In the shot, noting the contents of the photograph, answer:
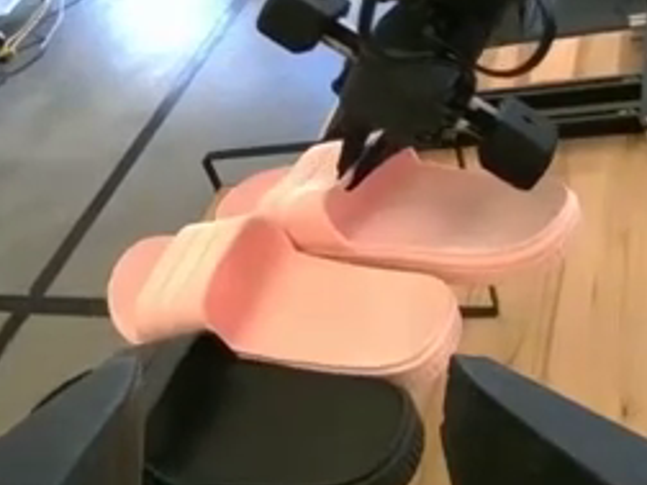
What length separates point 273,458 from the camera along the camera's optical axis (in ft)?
1.382

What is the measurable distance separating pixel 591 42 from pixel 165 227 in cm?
169.2

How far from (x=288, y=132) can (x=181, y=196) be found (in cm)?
40.2

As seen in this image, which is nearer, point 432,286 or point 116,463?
point 116,463

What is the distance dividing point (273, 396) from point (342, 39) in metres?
0.212

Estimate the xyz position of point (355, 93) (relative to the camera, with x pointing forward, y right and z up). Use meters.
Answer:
(0.461, 0.016, 0.081)

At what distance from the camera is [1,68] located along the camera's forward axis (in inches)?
152.68

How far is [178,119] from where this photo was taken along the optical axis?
294.7cm

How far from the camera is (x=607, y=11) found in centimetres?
245.7

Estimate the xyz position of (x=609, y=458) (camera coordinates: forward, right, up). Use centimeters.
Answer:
(7.8, 2.5, -1.9)

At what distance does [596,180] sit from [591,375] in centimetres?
22.9

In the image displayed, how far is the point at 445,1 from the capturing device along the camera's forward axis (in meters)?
0.458

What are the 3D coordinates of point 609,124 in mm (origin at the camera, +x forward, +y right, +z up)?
(830, 268, 112)

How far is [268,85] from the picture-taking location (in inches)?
115.13

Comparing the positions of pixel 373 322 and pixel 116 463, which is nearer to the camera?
pixel 116 463

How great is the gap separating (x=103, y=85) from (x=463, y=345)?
296.6 cm

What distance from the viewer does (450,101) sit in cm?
47.9

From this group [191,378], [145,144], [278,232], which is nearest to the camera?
[191,378]

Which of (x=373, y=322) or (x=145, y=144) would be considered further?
(x=145, y=144)

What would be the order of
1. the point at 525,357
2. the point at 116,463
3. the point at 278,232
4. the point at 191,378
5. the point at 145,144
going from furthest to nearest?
the point at 145,144 > the point at 525,357 > the point at 278,232 > the point at 191,378 > the point at 116,463

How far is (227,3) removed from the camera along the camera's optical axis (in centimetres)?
362.3

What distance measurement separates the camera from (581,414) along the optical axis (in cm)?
8.9

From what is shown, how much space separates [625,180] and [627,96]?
0.379ft
